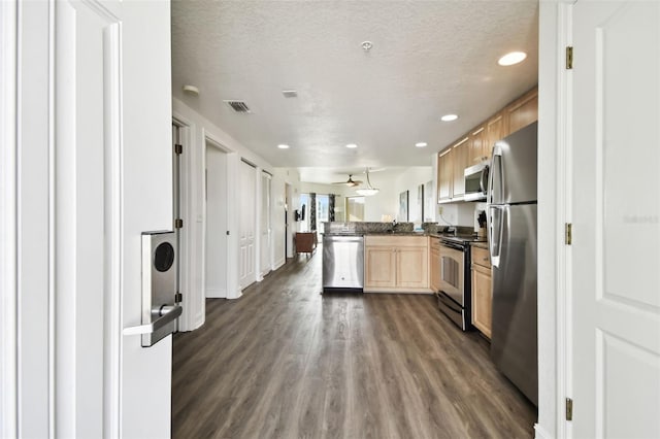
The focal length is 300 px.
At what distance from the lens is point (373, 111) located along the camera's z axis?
3076 mm

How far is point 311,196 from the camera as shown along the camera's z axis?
38.3ft

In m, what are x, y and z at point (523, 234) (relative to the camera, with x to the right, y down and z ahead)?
(1.17, 0.09, 1.84)

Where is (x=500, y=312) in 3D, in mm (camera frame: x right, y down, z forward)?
(1205, 659, 2150)

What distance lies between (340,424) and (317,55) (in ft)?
7.43

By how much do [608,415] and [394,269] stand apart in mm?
3530

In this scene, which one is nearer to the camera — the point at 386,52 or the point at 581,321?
the point at 581,321

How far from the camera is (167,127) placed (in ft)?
2.73

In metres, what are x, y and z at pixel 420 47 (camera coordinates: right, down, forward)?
(0.57, -1.09, 1.93)

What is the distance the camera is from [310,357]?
8.25 ft

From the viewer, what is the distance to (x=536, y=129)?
5.75ft

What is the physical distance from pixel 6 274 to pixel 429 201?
22.6ft

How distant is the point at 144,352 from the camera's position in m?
0.73

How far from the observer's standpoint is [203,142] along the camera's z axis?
3.31 metres

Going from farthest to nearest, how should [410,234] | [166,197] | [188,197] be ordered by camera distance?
[410,234], [188,197], [166,197]

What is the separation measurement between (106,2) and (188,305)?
2954 mm

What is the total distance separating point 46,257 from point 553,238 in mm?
1778

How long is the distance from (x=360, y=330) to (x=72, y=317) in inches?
112

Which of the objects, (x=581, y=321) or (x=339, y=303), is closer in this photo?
(x=581, y=321)

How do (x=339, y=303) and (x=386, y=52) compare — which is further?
(x=339, y=303)

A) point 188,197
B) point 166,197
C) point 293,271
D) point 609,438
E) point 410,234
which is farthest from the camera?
point 293,271

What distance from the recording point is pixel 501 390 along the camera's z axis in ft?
6.68

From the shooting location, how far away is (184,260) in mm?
3080
